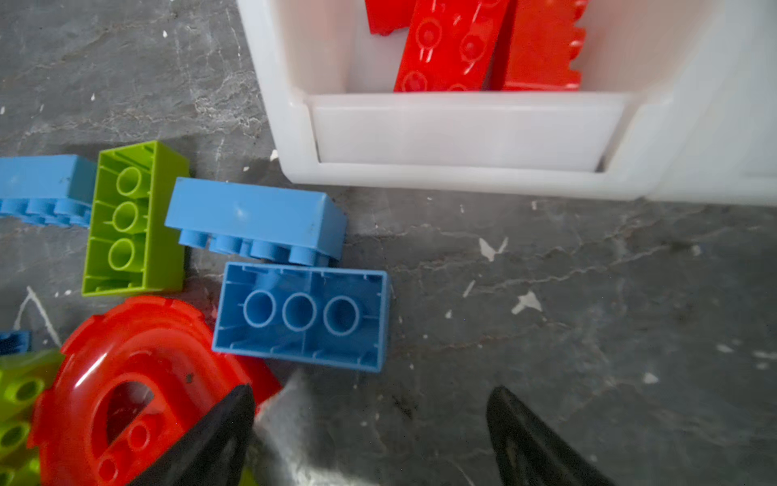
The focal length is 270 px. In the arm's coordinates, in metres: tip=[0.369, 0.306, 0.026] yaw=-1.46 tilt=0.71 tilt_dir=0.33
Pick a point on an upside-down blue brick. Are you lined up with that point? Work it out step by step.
Upside-down blue brick: pixel (302, 315)
Going straight down, the gripper lands at: (378, 384)
Offset right in the image ≈ -0.026 m
Offset up in the image ≈ 0.026 m
Image right, in the arm's axes = (cos(yaw), sin(yaw)) = (cos(-1.46), sin(-1.46)) = (0.111, -0.994)
Image up, in the arm's axes = (-sin(yaw), cos(yaw)) = (0.994, 0.111)
Move = offset right × image right + offset up × image up = -0.026 × (0.111, -0.994) + 0.026 × (0.994, 0.111) = (0.023, 0.029) m
New position = tip + move = (0.369, 0.306) + (0.023, 0.029) = (0.392, 0.335) m
Length of the move = √(0.023² + 0.029²) = 0.037 m
Lined up (within 0.02 m)? 0.037 ≥ 0.02, so no
